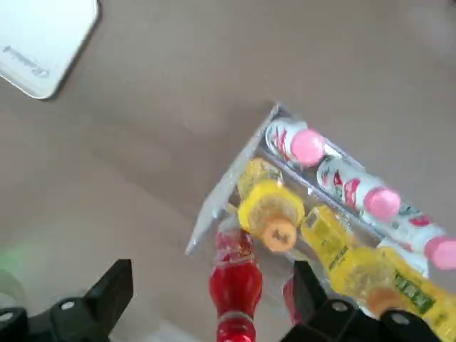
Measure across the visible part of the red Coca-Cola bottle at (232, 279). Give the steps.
Physical size ≈ 4.8 cm
Edges: (210, 279), (261, 279)
Apparent size = 261 - 210 = 51 px
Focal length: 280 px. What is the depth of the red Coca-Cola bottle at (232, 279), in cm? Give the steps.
Depth = focal length × physical size / apparent size = 280 × 4.8 / 51 = 26.4 cm
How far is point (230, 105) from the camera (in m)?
0.511
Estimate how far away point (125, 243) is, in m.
0.571
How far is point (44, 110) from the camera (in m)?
0.522
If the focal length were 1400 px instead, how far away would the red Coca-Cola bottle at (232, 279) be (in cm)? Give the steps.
Depth = focal length × physical size / apparent size = 1400 × 4.8 / 51 = 131.8 cm
